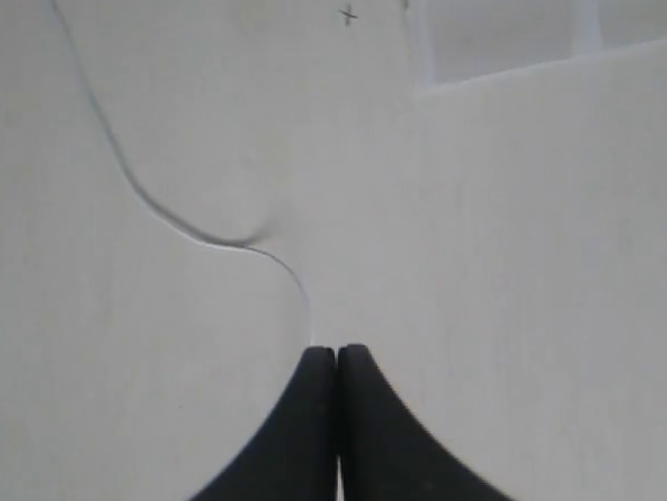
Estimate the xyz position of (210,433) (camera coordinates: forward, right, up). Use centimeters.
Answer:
(27.7, -6.1, -9.0)

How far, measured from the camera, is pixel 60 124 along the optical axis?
0.806 feet

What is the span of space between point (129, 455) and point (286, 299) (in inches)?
4.10

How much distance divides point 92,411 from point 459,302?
0.190m

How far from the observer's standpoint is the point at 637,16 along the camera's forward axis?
30.6 centimetres

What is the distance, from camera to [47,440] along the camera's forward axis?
26.0cm

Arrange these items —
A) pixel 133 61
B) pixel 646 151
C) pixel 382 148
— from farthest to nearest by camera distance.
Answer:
pixel 646 151
pixel 382 148
pixel 133 61

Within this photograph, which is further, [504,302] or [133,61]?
[504,302]

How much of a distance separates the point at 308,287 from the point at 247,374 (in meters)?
0.052

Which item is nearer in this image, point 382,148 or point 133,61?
point 133,61

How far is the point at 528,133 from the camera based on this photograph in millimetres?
299

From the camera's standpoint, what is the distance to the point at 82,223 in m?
0.252

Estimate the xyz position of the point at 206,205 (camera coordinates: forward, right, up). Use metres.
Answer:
(0.264, -0.061, 0.021)

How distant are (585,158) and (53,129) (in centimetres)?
27.0

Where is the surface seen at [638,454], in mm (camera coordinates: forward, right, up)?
(342, 182, -122)

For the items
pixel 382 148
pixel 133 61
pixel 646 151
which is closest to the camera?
pixel 133 61

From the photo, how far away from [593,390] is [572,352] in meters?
0.028

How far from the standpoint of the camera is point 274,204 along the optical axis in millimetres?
272

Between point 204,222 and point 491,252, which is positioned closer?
point 204,222

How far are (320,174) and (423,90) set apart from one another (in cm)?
6.8

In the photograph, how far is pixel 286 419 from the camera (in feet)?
0.288

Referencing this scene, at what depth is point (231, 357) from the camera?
0.276 metres

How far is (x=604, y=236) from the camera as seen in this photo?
0.318 meters
